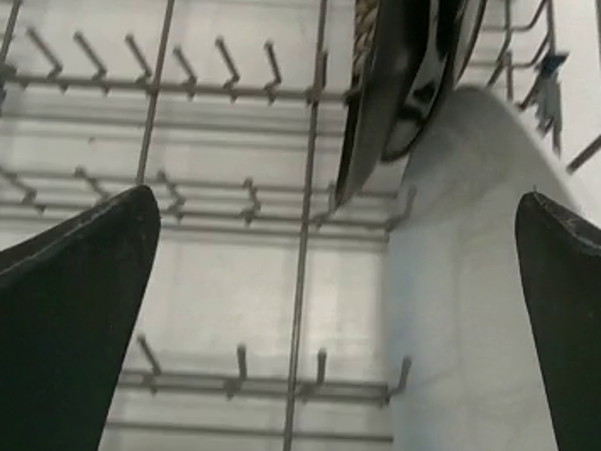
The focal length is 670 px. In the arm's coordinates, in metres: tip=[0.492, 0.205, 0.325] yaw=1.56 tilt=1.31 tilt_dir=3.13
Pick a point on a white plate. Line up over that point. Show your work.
White plate: pixel (473, 311)
Going straight down, the gripper lands at: (349, 350)
Offset right in the image ~ 0.059 m
Offset up in the image ~ 0.006 m
Image right, in the arm's axes = (cos(yaw), sin(yaw)) = (cos(1.56), sin(1.56)) = (0.011, 1.000)
Image up, in the arm's axes = (-sin(yaw), cos(yaw)) = (-1.000, 0.011)
Move = offset right * image right + offset up * image up = 0.059 * (0.011, 1.000) + 0.006 * (-1.000, 0.011) = (-0.005, 0.059) m
New position = tip + move = (0.492, 0.205) + (-0.005, 0.059) = (0.487, 0.264) m
Length of the move = sqrt((-0.005)**2 + 0.059**2) = 0.059 m
Lined up to begin with (within 0.02 m)? 0.059 >= 0.02, so no
